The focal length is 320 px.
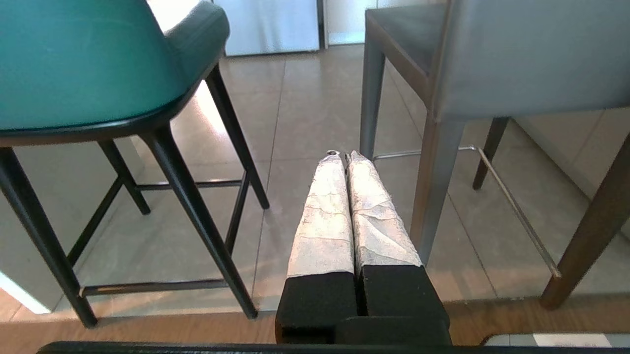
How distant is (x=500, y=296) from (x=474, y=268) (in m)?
0.088

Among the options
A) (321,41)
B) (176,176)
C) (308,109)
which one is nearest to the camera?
(176,176)

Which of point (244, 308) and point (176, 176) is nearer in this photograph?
point (176, 176)

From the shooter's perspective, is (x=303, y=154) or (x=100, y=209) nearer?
(x=100, y=209)

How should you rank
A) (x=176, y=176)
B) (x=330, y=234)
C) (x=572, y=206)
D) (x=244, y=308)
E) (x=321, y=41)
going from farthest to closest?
(x=321, y=41) > (x=572, y=206) > (x=244, y=308) > (x=176, y=176) > (x=330, y=234)

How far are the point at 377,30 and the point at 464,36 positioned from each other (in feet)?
0.967

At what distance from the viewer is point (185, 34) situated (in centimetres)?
48.3

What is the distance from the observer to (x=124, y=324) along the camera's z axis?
0.778 m

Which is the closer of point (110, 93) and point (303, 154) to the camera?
point (110, 93)

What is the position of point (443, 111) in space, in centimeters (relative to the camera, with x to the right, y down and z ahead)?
(15.8, -8.6, 39.5)

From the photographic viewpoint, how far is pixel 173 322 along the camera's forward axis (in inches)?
30.54

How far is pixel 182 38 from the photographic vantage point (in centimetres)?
46.7

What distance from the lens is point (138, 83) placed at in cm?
39.9

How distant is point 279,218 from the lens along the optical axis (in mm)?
1017

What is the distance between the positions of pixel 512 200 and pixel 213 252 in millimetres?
819

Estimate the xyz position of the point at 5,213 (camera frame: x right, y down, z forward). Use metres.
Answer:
(-0.690, 0.074, 0.701)

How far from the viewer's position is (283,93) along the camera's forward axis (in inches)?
65.94

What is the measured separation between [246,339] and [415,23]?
763 millimetres

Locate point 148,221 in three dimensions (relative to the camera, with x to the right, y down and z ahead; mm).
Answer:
(-543, 135, 1027)

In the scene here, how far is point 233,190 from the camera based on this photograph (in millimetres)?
1125

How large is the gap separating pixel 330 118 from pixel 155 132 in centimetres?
105.3

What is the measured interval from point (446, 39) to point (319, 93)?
1339 mm

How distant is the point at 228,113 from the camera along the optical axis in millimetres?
768
